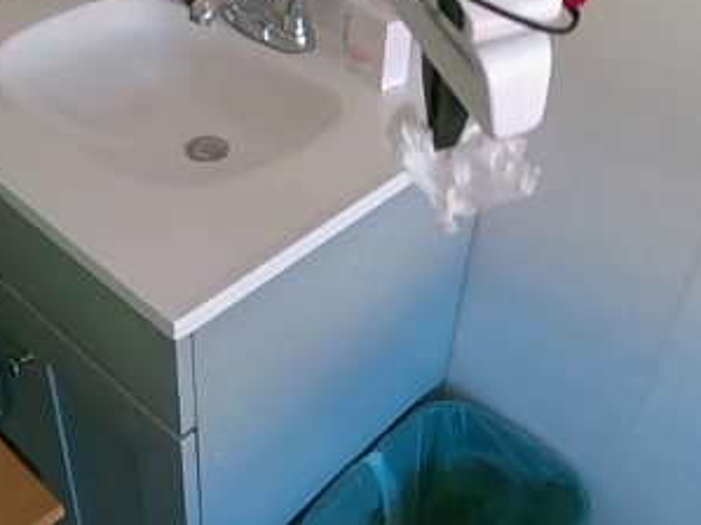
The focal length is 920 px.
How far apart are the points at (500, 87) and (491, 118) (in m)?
0.025
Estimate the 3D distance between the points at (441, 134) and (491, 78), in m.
0.151
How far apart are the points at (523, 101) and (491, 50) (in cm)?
4.6
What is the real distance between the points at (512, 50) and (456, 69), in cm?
6.7
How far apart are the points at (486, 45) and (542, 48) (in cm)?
3.8
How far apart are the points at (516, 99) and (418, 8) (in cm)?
12.2
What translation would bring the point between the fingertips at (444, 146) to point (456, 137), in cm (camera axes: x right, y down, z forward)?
0.7, -0.7, -1.8
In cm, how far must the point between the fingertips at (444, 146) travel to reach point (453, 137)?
2.1
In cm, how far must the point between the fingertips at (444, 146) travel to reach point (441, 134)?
3.1
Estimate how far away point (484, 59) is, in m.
0.583
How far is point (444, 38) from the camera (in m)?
0.652
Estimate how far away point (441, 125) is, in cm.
72.3
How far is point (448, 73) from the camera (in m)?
0.660
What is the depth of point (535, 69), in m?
0.593
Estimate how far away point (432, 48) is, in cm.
67.7
